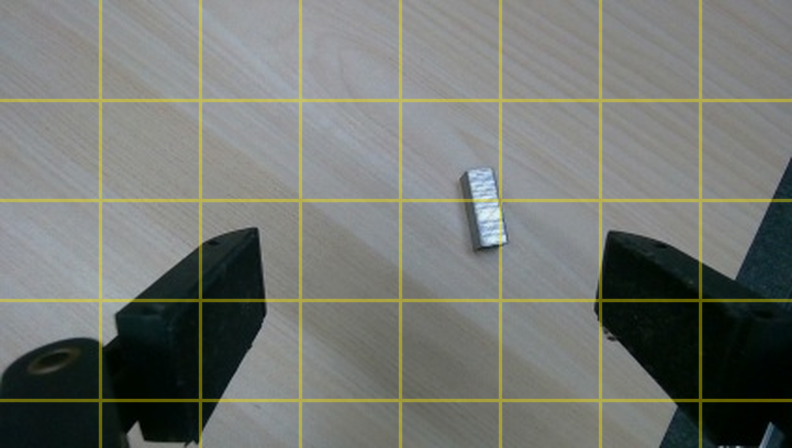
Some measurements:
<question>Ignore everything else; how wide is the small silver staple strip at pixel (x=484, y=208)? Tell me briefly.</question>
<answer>Looks like 1.4 centimeters.</answer>
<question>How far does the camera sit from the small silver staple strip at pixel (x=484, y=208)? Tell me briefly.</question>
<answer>17.4 centimeters.</answer>
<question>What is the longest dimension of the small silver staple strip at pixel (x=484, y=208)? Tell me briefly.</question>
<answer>About 3.5 centimeters.</answer>
